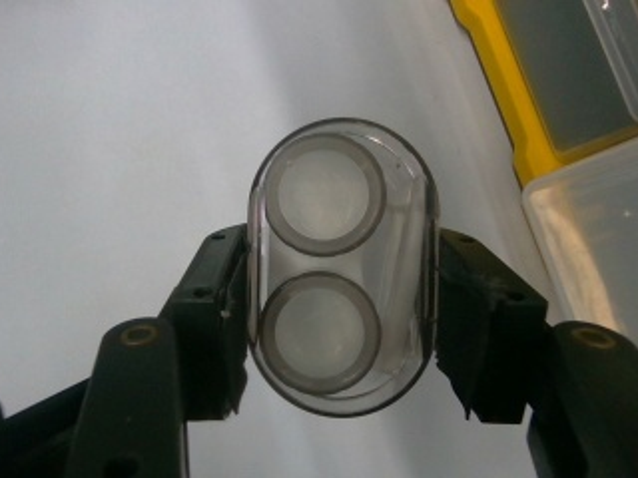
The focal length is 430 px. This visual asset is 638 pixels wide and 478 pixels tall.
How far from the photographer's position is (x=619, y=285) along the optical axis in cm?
22.3

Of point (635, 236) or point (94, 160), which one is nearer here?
point (635, 236)

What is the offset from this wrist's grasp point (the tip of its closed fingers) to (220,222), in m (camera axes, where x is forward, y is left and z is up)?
(0.141, 0.061, 0.016)

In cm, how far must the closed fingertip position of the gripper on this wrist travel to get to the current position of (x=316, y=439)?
17.2

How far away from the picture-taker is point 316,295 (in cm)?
7.9

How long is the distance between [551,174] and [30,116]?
30.1cm

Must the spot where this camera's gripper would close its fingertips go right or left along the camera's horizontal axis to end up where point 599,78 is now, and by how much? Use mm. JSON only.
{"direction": "right", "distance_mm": 122}

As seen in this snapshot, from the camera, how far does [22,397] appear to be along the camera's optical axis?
233 millimetres

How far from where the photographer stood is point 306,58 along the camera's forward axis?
0.267 meters

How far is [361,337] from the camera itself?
7.9 centimetres

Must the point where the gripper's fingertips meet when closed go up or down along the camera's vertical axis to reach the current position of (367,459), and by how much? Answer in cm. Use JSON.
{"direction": "down", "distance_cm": 11.9}

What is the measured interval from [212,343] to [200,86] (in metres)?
0.226

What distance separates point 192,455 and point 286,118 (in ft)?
0.666

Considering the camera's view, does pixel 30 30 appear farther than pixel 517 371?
Yes

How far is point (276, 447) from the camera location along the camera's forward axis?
0.244 m

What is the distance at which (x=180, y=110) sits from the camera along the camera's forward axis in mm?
257

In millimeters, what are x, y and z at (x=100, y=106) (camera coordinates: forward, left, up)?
(253, 132, 80)

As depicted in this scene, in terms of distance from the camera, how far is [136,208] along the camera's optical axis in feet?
0.818

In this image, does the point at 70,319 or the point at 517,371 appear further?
the point at 70,319

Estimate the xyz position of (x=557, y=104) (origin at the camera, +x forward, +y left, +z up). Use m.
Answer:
(0.232, -0.124, 0.070)

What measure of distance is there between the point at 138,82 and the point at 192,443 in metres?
0.214

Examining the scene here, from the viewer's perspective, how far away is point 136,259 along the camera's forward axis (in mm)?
246

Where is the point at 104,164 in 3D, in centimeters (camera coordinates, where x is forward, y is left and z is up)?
(25.0, 12.7, 4.4)

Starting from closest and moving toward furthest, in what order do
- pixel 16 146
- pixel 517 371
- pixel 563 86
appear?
1. pixel 517 371
2. pixel 563 86
3. pixel 16 146

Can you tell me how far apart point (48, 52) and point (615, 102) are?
303mm

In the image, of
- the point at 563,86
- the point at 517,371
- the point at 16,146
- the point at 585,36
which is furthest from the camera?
the point at 16,146
